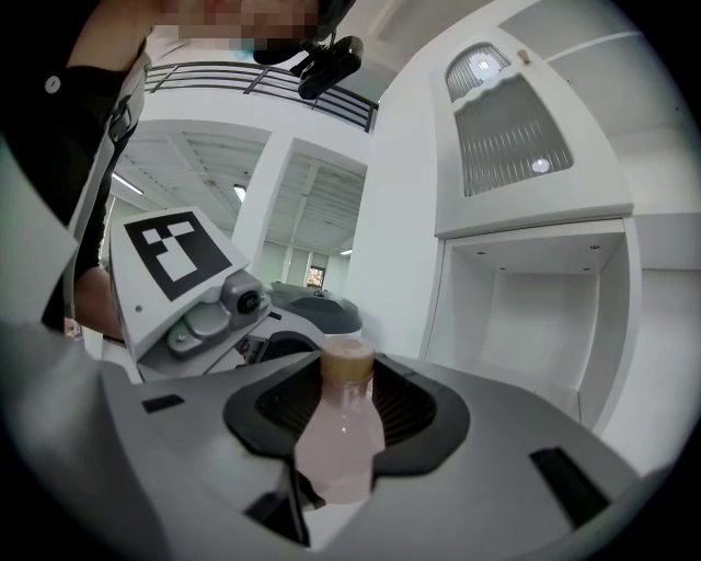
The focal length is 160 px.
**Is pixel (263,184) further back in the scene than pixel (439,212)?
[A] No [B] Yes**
B

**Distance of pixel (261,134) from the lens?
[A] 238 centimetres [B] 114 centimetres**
B

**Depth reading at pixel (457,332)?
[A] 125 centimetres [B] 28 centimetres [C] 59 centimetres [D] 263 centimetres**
B

